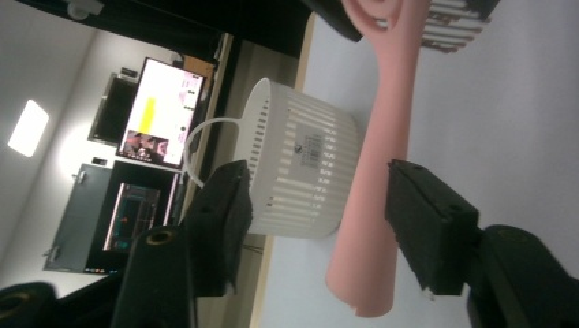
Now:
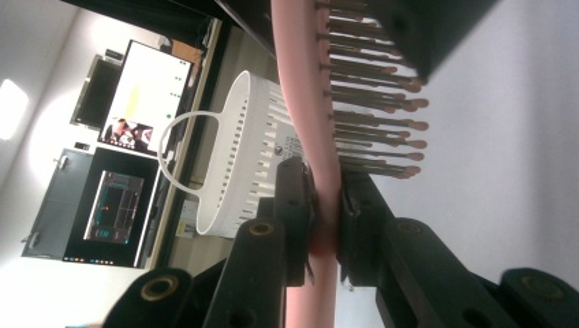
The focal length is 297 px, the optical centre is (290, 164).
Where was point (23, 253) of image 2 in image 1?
[45, 267]
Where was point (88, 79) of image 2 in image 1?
[104, 97]
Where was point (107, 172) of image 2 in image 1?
[125, 185]
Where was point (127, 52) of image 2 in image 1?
[143, 69]
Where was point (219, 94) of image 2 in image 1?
[232, 105]
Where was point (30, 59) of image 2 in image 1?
[51, 80]
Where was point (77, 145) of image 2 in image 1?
[94, 160]
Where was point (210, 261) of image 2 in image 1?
hidden
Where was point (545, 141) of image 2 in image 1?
[543, 124]
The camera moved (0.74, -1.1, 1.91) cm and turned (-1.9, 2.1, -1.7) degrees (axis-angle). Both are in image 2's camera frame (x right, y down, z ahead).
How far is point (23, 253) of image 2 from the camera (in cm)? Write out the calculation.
Match in image 1: (45, 267)
Lens distortion: small
Corrected for the turn = (45, 267) rotated by (1.9, -2.1, 1.7) degrees = (26, 252)
Parallax in x = 26 − 23 = 3 px, too small to triangulate
Depth by eye ≈ 307.4 cm
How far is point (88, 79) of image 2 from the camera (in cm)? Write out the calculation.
Match in image 1: (104, 97)
Lens distortion: small
Corrected for the turn = (104, 97) rotated by (1.9, -2.1, 1.7) degrees = (89, 79)
Parallax in x = 89 − 88 = 1 px, too small to triangulate
Depth by eye ≈ 342.4 cm
